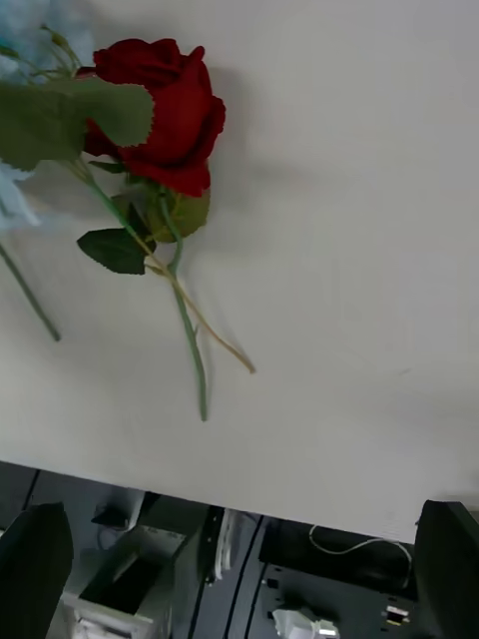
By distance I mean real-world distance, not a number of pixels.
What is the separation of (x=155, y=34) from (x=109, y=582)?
0.650m

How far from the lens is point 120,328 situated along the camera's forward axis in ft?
1.211

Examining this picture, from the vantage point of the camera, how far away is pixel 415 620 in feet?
4.865

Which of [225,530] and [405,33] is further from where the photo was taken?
[225,530]

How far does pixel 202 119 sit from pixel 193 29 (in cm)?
5.8

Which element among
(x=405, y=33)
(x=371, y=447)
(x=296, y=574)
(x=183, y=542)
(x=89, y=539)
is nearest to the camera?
(x=405, y=33)

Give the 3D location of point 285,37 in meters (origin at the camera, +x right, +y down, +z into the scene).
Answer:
(0.030, -0.163, 0.223)

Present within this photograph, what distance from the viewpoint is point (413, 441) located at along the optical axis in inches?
13.32

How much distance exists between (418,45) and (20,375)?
47.0cm

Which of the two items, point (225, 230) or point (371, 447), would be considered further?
point (371, 447)

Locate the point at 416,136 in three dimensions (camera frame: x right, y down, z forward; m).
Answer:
(0.107, -0.109, 0.229)

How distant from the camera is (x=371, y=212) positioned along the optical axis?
0.841ft

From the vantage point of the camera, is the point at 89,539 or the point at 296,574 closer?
the point at 296,574

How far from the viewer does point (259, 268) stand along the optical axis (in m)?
0.298

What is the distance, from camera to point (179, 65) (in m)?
0.205

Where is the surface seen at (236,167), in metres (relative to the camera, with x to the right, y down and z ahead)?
(0.001, -0.105, 0.267)

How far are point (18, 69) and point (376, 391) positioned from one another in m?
0.355

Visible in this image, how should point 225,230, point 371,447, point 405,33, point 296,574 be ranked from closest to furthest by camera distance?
point 405,33
point 225,230
point 371,447
point 296,574

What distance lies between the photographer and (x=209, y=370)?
1.193ft

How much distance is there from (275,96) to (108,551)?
2.185 feet

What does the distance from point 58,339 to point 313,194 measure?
11.44 inches

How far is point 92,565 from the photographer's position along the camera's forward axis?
1.912ft

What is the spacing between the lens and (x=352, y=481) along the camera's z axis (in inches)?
15.07
